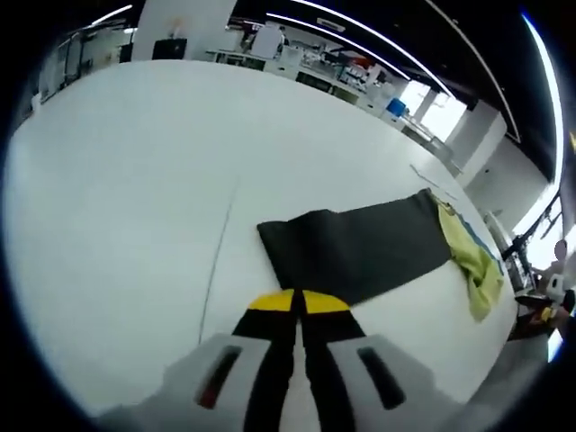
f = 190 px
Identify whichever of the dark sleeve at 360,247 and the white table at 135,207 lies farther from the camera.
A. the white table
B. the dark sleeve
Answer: B
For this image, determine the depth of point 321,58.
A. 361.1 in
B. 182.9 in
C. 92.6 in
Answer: B
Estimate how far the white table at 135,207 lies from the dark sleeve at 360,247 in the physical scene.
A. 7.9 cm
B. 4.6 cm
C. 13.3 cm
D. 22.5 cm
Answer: D
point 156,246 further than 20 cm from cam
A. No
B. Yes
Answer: A
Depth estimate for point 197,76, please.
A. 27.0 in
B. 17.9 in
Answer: B
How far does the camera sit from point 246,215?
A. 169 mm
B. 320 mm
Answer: A
